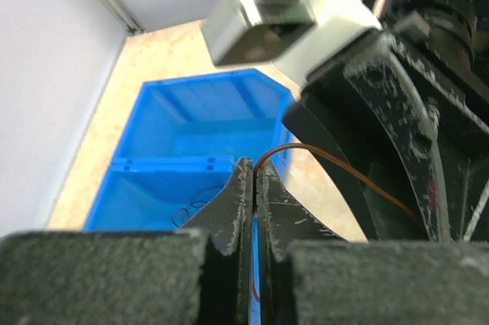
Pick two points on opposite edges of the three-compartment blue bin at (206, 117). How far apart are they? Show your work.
True size: about 29.9 cm
Edges: (92, 207), (265, 75)
Size in pixels = sqrt((265 - 92)^2 + (207 - 75)^2) = 218 px
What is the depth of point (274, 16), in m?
0.153
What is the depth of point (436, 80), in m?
0.148
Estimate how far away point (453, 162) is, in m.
0.158
